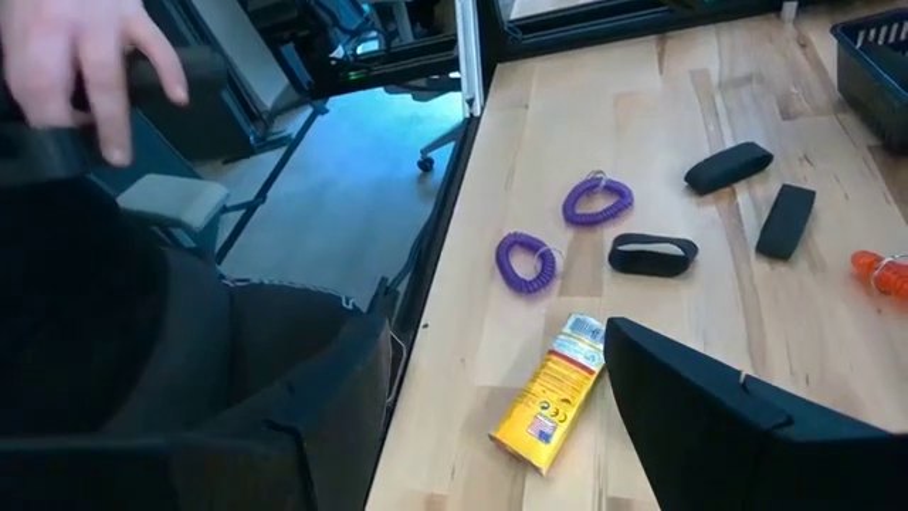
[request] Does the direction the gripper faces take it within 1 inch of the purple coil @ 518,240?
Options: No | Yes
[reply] No
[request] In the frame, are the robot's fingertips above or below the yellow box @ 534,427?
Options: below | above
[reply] above
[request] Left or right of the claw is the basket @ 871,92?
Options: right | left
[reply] right
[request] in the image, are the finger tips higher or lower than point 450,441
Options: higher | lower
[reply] higher
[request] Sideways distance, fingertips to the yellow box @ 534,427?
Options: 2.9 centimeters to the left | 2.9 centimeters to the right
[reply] 2.9 centimeters to the right
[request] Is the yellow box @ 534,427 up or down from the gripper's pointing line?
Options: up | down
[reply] down
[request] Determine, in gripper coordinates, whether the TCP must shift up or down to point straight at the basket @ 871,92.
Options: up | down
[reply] up
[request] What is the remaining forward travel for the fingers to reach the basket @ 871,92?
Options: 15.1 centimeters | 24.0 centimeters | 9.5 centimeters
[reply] 24.0 centimeters
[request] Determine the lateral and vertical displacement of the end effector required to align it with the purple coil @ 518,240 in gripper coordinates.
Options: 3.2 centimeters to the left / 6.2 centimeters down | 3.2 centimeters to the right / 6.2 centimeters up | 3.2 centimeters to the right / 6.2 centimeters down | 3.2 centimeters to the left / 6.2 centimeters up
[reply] 3.2 centimeters to the right / 6.2 centimeters down
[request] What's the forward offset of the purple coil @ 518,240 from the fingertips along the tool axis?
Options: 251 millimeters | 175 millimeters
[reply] 251 millimeters
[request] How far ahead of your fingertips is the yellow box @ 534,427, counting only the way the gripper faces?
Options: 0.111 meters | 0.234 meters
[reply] 0.111 meters
